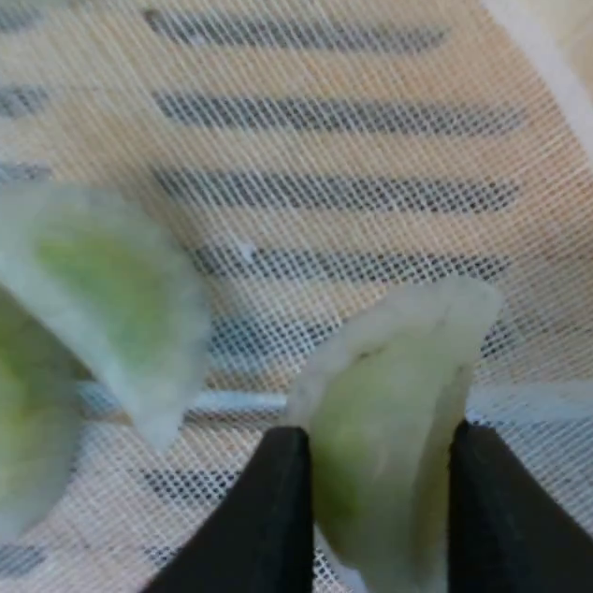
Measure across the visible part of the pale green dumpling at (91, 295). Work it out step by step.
True size ≈ 2.5 cm
Opposite edges: (55, 333), (159, 226)
Apparent size = √((159 − 55)² + (333 − 226)²) = 149 px
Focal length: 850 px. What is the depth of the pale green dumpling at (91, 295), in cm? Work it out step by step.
Distance = focal length × true size / apparent size = 850 × 2.5 / 149 = 14.3 cm
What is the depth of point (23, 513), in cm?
14.6
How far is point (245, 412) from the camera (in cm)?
15.2
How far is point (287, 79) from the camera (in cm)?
15.3
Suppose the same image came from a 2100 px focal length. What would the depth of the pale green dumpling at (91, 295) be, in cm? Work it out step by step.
Distance = focal length × true size / apparent size = 2100 × 2.5 / 149 = 35.2 cm
